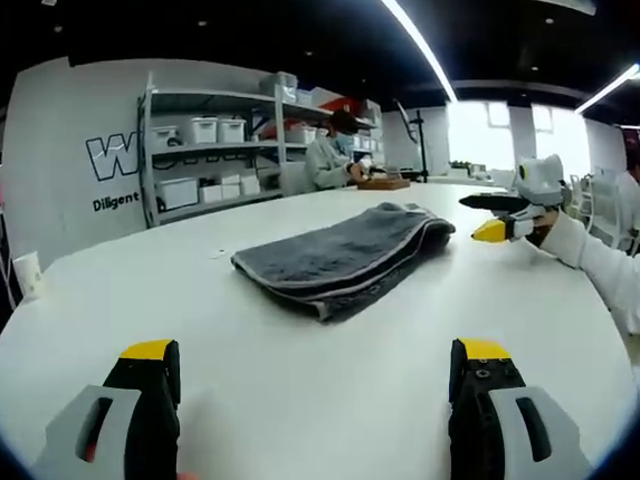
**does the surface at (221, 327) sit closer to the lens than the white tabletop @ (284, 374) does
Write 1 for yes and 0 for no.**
0

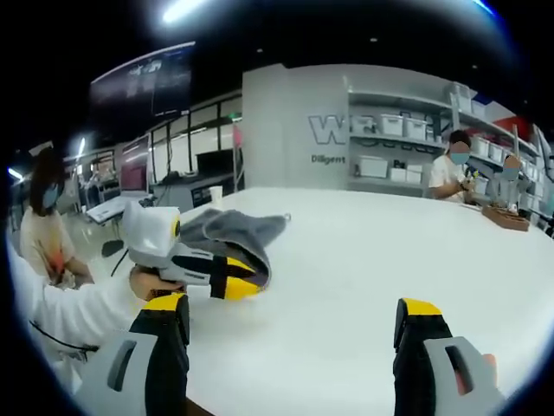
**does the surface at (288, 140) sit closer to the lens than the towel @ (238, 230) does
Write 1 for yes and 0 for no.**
0

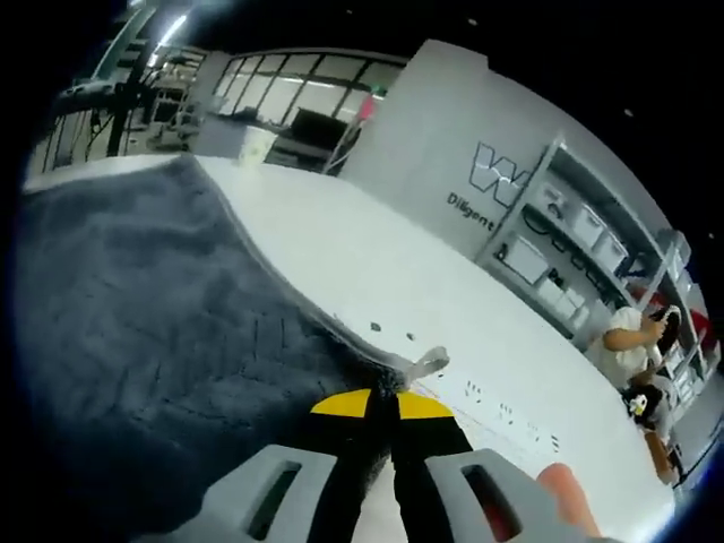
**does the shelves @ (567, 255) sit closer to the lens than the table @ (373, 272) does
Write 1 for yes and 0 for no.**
0

